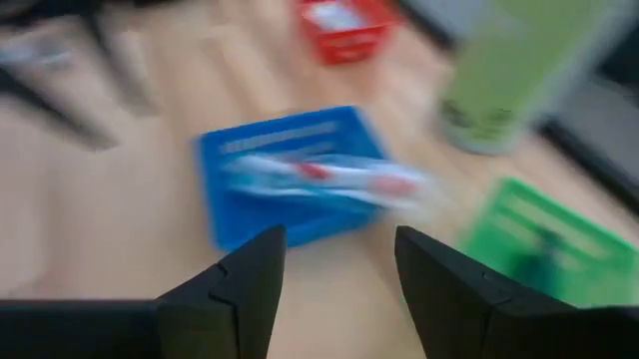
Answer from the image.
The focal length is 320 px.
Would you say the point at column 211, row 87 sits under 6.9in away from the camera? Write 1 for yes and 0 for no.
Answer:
0
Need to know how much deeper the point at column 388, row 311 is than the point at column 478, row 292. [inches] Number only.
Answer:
7.8
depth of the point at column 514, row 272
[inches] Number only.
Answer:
11.1
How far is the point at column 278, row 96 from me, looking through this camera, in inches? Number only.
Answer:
15.7
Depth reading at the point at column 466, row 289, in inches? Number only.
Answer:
2.5
